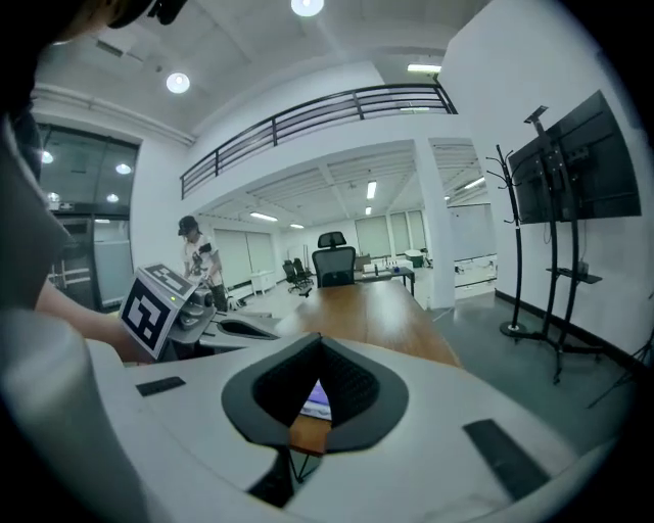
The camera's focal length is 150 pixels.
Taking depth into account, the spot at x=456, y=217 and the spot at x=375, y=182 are 1.71 m apart.
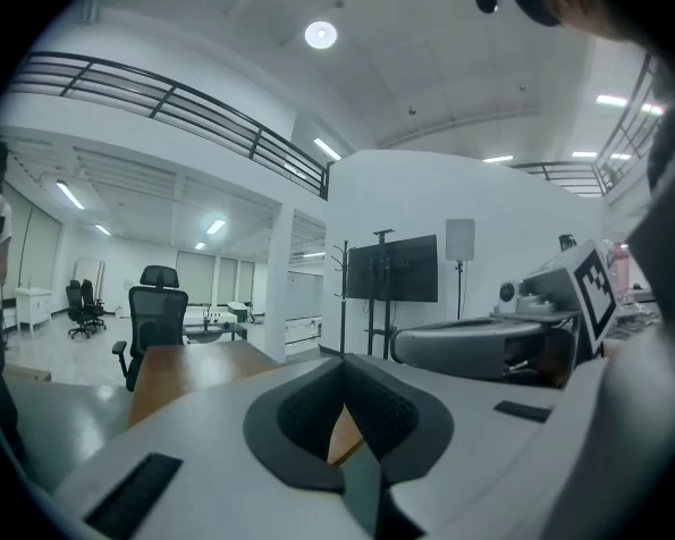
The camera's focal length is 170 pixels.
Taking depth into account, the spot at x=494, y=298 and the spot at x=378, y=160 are 2.62 m apart.
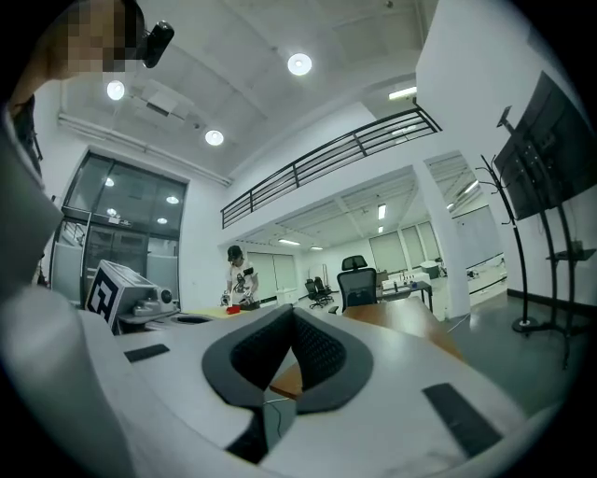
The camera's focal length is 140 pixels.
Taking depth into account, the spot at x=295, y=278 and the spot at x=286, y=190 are 5.11 m apart.
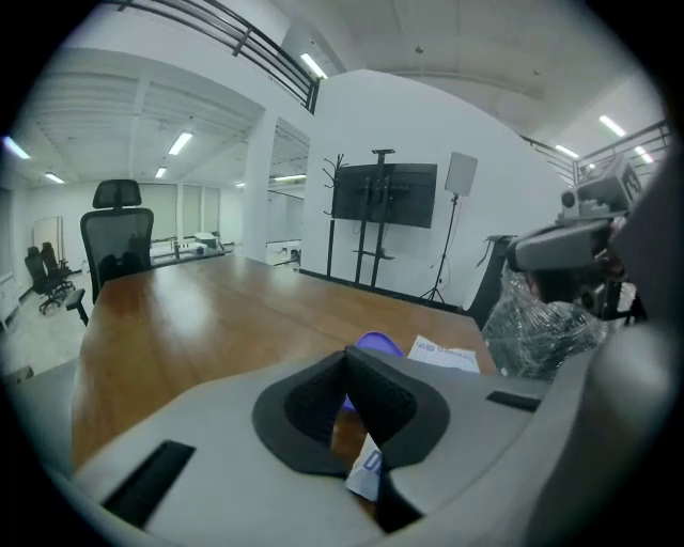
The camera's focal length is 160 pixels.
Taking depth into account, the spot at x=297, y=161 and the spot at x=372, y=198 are 3.14 m apart.
